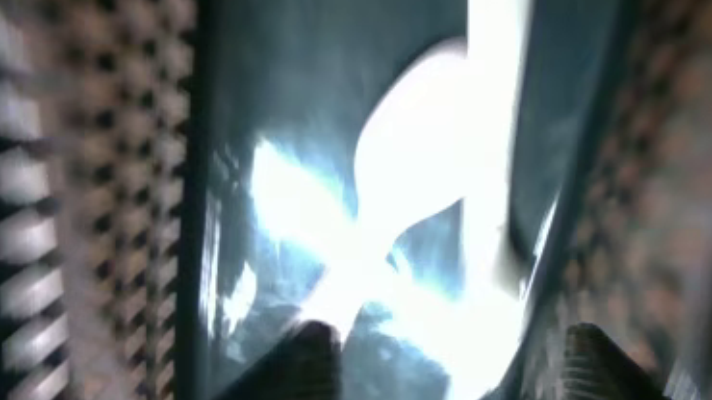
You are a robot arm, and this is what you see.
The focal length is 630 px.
Q1. For point (x=239, y=266) and point (x=607, y=106), whose distance to the camera is larger?
A1. Point (x=239, y=266).

Q2. Give me the depth of point (x=447, y=239).
A2. About 18.0 centimetres.

Q3. In this image, which is closer: point (x=374, y=43) or point (x=249, y=250)?
A3. Point (x=374, y=43).

Q4. If I'm looking through this camera, how far away is point (x=555, y=245)?
A4. About 17.6 centimetres.

Q5. camera to point (x=535, y=83) distance pls
A5. About 15.7 centimetres.

